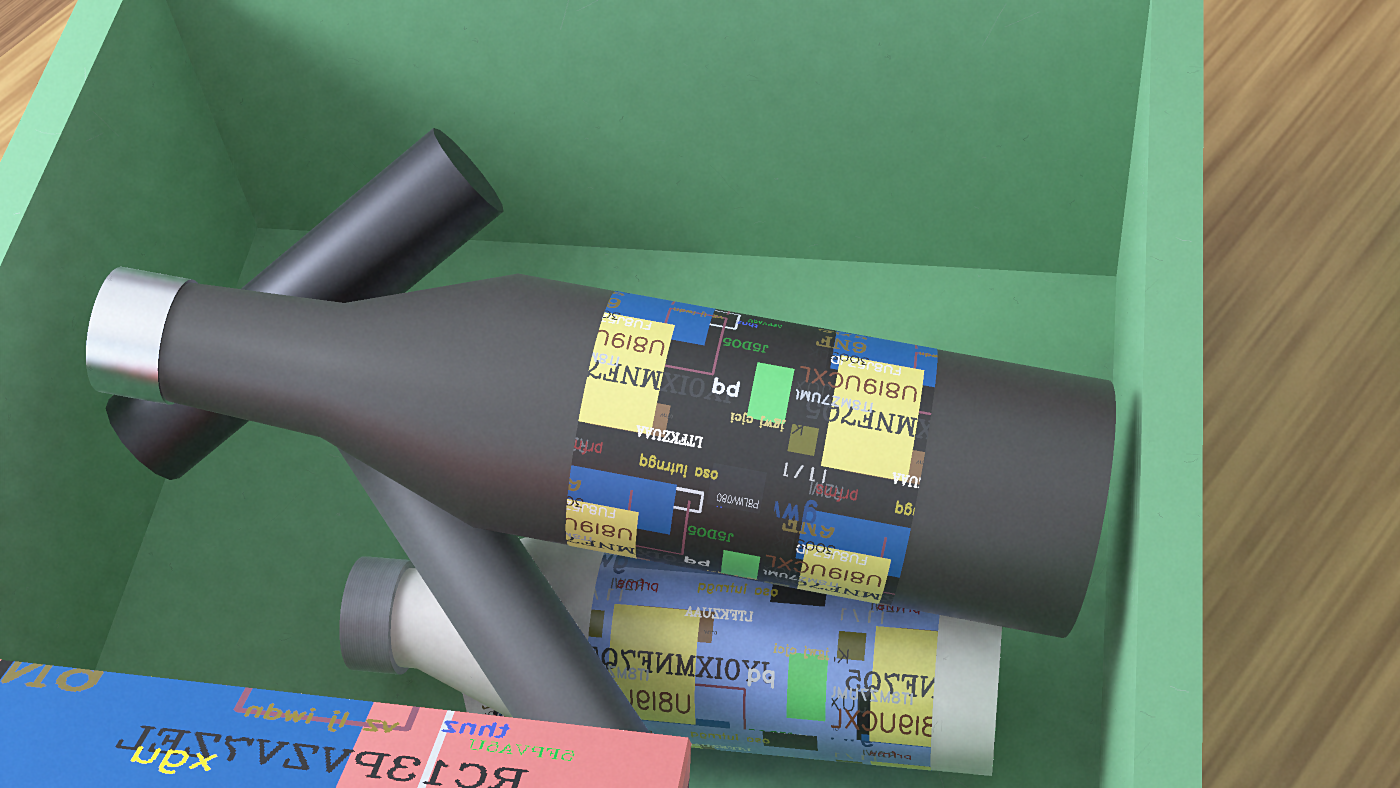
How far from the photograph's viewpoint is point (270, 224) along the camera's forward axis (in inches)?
25.38

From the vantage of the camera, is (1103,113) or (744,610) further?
(1103,113)

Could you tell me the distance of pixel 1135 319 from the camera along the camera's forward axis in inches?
18.99

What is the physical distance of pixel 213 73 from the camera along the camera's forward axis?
59.0cm

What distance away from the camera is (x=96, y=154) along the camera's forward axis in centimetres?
53.3

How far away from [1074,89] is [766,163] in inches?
3.71

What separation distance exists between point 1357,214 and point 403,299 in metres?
0.317

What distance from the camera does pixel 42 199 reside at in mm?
505

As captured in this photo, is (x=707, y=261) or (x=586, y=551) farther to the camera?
(x=707, y=261)

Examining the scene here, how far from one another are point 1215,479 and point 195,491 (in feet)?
0.969

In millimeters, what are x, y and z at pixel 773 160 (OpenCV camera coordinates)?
(22, -69, 585)

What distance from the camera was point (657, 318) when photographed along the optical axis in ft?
1.459

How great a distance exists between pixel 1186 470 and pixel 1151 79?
0.382 feet

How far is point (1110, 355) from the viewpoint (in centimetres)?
58.6

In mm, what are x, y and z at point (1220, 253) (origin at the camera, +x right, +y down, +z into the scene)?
(160, -43, 610)

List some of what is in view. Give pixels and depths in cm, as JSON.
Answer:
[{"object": "bottle", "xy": [723, 658], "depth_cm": 48.2}]

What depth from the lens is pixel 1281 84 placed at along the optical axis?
65.0 cm

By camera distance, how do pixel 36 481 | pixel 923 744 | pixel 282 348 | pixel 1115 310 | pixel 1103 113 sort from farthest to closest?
pixel 1115 310, pixel 1103 113, pixel 36 481, pixel 923 744, pixel 282 348
